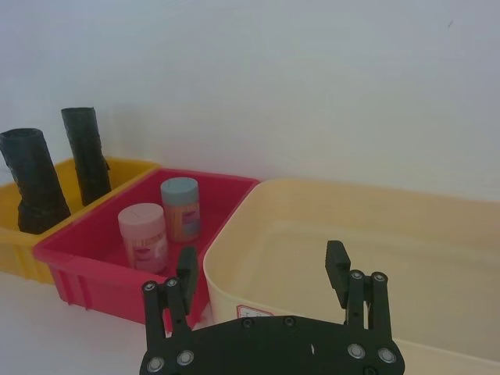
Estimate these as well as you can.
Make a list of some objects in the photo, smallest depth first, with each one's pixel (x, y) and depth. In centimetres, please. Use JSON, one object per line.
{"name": "red plastic bin", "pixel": [86, 261], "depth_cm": 28.7}
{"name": "pink jar", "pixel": [142, 229], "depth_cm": 32.5}
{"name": "yellow plastic bin", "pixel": [16, 258], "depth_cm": 34.3}
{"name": "black cylinder", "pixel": [43, 205], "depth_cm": 38.7}
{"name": "jar with blue lid", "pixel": [180, 196], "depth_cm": 39.2}
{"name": "beige plastic bin", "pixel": [440, 255], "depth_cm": 39.4}
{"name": "black cylinder", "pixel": [80, 126], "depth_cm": 43.7}

